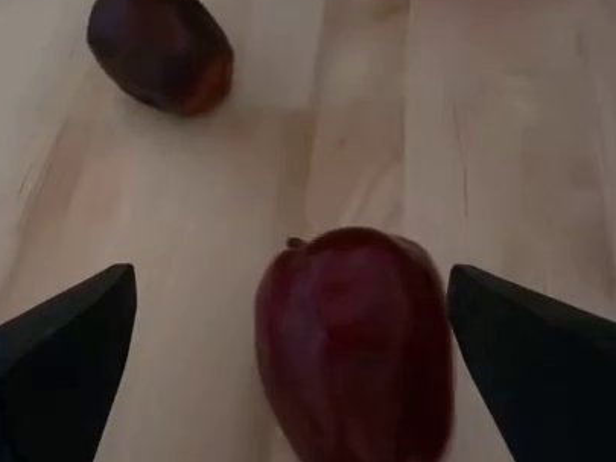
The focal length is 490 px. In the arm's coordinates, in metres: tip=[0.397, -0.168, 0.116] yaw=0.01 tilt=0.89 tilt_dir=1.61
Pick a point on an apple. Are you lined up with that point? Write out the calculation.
Apple: at (350, 347)
Going straight down, the gripper lands at: (294, 360)
Error right in the picture ≈ 0.019 m
Error up in the picture ≈ 0.004 m
Picture right, in the arm's axes = (cos(yaw), sin(yaw)) = (cos(0.01), sin(0.01)) = (1.000, 0.010)
Picture up, in the arm's axes = (-sin(yaw), cos(yaw)) = (-0.010, 1.000)
Move = error right × picture right + error up × picture up = 0.019 × (1.000, 0.010) + 0.004 × (-0.010, 1.000) = (0.019, 0.004) m
New position = tip + move = (0.397, -0.168) + (0.019, 0.004) = (0.416, -0.164) m
Length of the move = √(0.019² + 0.004²) = 0.019 m
Lined up (within 0.02 m)? 0.019 < 0.02, so yes
